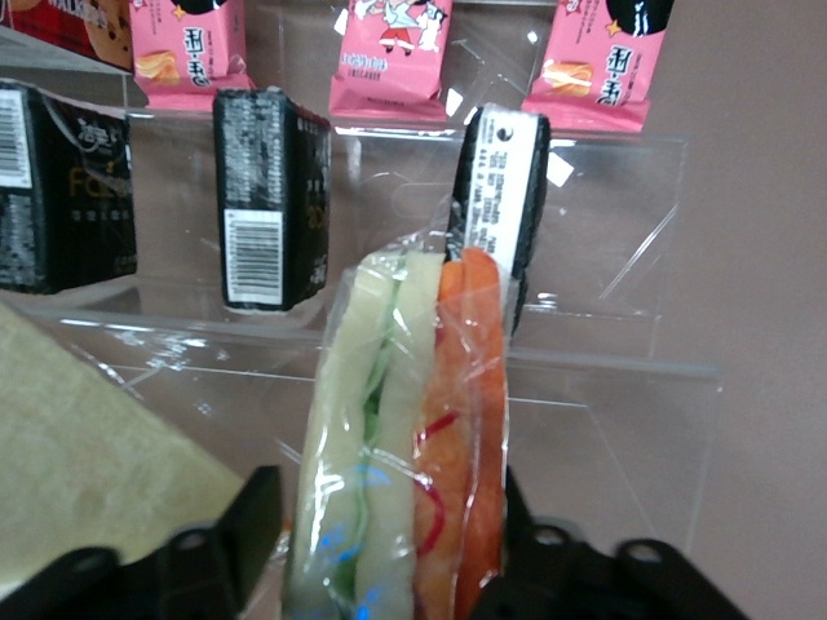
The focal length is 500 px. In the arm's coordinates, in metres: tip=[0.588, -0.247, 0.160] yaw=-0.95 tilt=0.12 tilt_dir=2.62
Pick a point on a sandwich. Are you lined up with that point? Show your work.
Sandwich: at (407, 439)
Where the gripper would land: (388, 481)
Gap right in the picture ≈ 0.012 m
Gap up in the picture ≈ 0.028 m
Picture right, in the arm's axes = (cos(yaw), sin(yaw)) = (cos(-0.95), sin(-0.95)) = (0.582, -0.813)
Picture up, in the arm's axes = (-sin(yaw), cos(yaw)) = (0.813, 0.582)
Move = gap right × picture right + gap up × picture up = 0.012 × (0.582, -0.813) + 0.028 × (0.813, 0.582) = (0.030, 0.007) m
New position = tip + move = (0.588, -0.247) + (0.030, 0.007) = (0.618, -0.240) m
Length of the move = √(0.030² + 0.007²) = 0.031 m
Lined up (within 0.02 m)? 0.031 ≥ 0.02, so no
